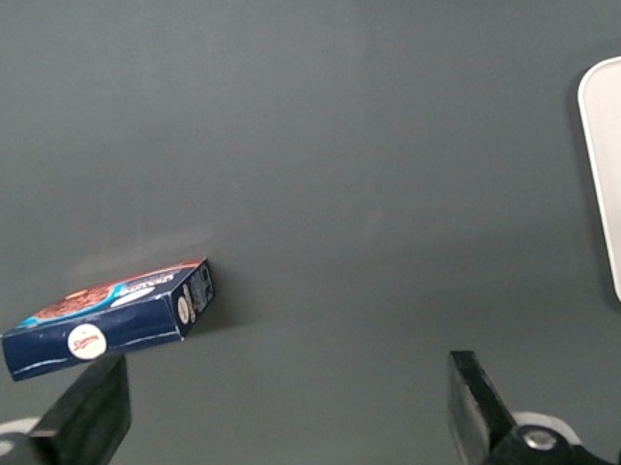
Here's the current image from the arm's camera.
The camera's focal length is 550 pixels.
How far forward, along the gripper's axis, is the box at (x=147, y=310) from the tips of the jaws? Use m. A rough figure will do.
0.26m
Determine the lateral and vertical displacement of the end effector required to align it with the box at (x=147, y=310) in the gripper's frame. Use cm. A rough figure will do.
13cm left, 10cm down
